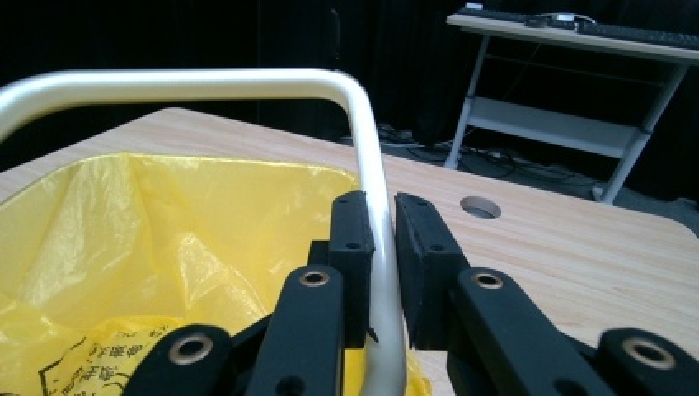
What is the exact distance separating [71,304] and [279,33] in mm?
1371

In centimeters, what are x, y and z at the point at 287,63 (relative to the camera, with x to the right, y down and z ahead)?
(-24.5, -53.9, 143.5)

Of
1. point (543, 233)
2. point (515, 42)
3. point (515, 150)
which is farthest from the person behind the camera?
point (515, 150)

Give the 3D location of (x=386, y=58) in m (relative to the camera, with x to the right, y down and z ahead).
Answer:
(0.212, -0.782, 2.010)

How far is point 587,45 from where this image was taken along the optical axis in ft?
3.936

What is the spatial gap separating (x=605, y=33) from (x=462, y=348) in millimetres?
1557

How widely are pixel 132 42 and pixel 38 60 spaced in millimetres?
311

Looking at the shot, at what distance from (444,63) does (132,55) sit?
54.56 inches

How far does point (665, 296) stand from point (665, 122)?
5.717 feet

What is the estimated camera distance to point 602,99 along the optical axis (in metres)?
1.608

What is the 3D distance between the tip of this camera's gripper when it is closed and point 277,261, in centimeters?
11.0

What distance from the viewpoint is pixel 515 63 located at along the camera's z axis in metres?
1.723

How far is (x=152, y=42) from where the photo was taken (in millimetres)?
1292

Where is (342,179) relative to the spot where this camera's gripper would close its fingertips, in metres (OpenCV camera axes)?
(-0.012, -0.017, 0.082)

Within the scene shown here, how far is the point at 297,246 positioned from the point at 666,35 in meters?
1.642

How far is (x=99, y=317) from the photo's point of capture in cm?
18.9

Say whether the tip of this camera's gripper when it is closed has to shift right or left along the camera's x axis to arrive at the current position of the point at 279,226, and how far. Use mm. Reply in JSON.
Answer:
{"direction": "left", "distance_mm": 48}

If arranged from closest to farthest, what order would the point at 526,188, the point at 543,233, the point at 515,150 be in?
the point at 543,233 < the point at 526,188 < the point at 515,150

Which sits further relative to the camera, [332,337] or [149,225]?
[149,225]

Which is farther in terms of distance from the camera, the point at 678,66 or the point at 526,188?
the point at 678,66

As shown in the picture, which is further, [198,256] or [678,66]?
[678,66]

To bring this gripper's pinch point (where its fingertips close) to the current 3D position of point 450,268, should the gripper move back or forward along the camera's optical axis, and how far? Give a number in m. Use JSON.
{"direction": "back", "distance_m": 0.041}

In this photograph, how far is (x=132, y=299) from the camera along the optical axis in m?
0.201

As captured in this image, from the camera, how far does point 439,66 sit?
1844mm

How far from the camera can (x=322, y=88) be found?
0.167m

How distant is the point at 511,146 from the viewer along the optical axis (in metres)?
2.007

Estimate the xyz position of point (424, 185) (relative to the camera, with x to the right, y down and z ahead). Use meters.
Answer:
(0.100, -0.016, 0.475)
